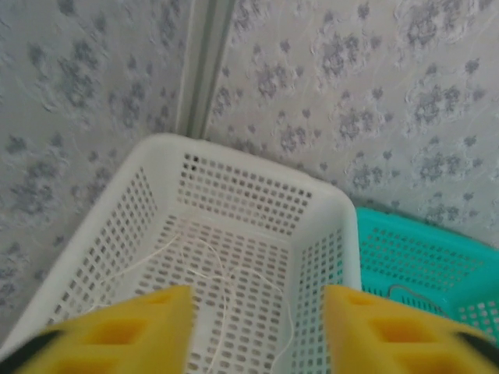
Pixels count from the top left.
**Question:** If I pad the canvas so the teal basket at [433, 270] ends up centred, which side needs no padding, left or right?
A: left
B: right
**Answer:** A

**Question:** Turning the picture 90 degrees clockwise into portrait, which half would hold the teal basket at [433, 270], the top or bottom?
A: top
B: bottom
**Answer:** B

